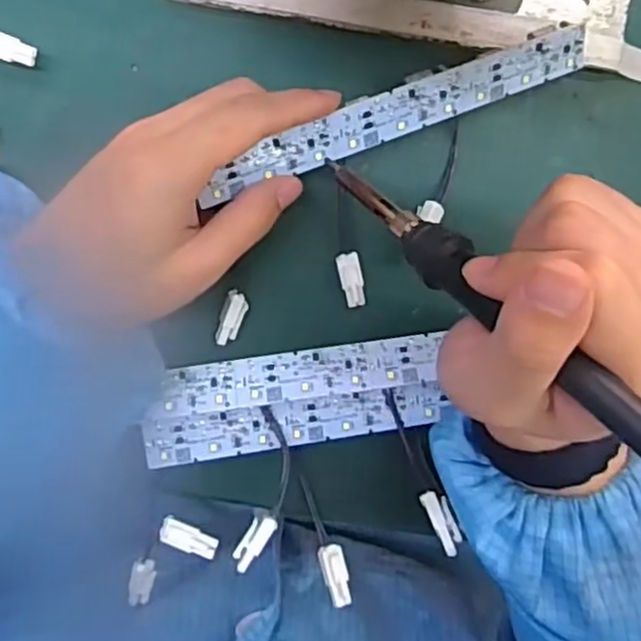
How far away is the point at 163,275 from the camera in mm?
278

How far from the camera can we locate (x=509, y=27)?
12.87 inches

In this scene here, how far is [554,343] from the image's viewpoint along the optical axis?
7.97 inches

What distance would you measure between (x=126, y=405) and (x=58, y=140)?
0.427 ft

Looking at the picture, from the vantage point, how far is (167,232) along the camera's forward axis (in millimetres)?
269

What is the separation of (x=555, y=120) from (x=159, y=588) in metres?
0.308

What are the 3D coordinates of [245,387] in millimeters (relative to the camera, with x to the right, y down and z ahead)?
(-36, 28, 340)

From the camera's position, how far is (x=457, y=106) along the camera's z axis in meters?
0.317

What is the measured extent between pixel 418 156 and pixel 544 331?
155 millimetres

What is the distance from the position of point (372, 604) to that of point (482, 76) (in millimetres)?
306

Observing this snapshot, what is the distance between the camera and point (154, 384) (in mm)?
333

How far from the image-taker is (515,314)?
0.206 m

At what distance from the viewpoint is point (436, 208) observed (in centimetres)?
34.0

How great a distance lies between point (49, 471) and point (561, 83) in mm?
303

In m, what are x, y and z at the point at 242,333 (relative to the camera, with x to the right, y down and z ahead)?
(-0.038, 0.003, 0.345)

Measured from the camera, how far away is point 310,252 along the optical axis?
343 millimetres

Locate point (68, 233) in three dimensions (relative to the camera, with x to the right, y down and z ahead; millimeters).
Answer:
(-100, -37, 275)
